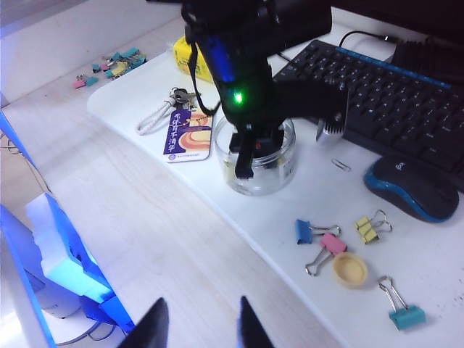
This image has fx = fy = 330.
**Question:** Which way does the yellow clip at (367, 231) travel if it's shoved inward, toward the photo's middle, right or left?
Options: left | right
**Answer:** left

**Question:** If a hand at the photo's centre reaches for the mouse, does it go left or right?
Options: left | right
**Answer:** right

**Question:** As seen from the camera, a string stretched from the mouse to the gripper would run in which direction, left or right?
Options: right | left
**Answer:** left

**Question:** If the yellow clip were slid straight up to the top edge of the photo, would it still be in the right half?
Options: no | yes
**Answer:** yes

